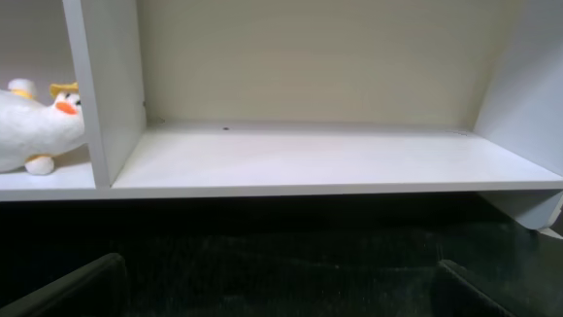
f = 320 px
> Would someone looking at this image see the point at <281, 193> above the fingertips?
yes
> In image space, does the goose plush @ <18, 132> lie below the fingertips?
no
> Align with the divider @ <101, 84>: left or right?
left
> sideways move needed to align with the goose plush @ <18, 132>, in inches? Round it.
9 in to the left
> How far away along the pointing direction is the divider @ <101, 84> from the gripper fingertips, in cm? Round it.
20 cm
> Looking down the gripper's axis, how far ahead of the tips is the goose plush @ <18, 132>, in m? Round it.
0.18 m
